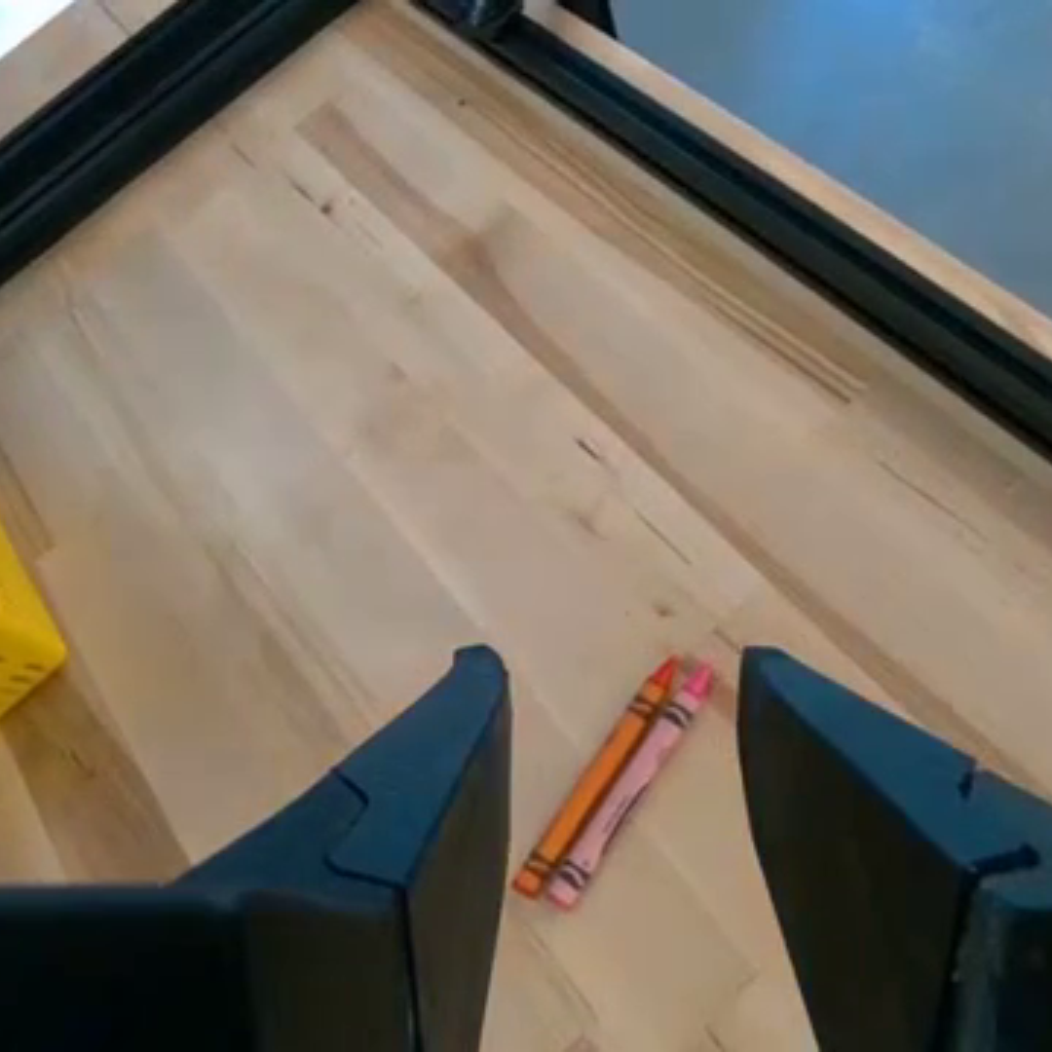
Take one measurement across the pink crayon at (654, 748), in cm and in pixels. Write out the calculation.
True span ≈ 9.0 cm
Edges: (557, 900), (707, 667)
Span in the image = √((707 − 557)² + (900 − 667)²) = 277 px
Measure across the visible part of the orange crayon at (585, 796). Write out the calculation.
True span ≈ 9.0 cm
Edges: (524, 891), (674, 661)
Span in the image = √((674 − 524)² + (891 − 661)²) = 275 px
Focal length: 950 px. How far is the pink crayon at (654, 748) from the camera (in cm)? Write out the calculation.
Distance from the camera = focal length × true span ÷ span in the image = 950 × 9.0 ÷ 277 = 30.9 cm
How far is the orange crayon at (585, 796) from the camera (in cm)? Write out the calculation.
Distance from the camera = focal length × true span ÷ span in the image = 950 × 9.0 ÷ 275 = 31.1 cm
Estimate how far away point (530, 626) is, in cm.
34.6
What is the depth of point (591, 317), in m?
0.39
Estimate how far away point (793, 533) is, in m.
0.33
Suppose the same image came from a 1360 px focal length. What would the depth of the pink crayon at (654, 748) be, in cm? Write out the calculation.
Distance from the camera = focal length × true span ÷ span in the image = 1360 × 9.0 ÷ 277 = 44.2 cm
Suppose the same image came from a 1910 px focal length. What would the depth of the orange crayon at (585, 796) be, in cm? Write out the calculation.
Distance from the camera = focal length × true span ÷ span in the image = 1910 × 9.0 ÷ 275 = 62.5 cm
